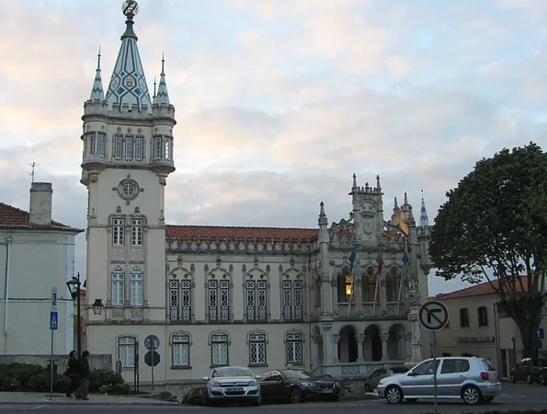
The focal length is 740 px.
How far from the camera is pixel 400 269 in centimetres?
5409

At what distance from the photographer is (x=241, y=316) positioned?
51.9 meters

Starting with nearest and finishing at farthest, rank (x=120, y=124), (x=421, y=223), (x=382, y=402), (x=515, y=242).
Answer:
(x=382, y=402)
(x=515, y=242)
(x=120, y=124)
(x=421, y=223)

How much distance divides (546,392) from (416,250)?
73.2ft

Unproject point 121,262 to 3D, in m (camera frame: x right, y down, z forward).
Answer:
(-10.11, 3.71, 49.07)

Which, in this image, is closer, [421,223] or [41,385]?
[41,385]

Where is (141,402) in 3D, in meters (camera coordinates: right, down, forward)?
(-4.69, 6.92, 26.08)

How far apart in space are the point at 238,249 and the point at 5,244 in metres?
19.4

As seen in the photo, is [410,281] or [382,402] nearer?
[382,402]

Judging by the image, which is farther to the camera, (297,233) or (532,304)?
(297,233)

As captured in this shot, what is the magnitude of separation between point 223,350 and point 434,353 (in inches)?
1387

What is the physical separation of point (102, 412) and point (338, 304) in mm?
31673

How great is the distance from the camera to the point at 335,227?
52872 millimetres

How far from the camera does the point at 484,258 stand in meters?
44.3

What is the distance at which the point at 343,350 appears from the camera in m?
53.3

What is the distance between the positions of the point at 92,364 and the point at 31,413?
41.5 feet

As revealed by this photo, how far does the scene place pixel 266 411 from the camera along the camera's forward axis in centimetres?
2273

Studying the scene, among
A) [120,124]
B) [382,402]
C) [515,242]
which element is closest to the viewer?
[382,402]

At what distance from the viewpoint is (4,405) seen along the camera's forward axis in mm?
23615

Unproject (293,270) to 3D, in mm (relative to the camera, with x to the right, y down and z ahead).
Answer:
(1479, 4673, 53843)

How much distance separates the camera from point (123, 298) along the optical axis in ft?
160

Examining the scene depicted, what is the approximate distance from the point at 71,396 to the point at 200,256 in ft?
83.3

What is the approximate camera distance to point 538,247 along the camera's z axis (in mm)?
39866
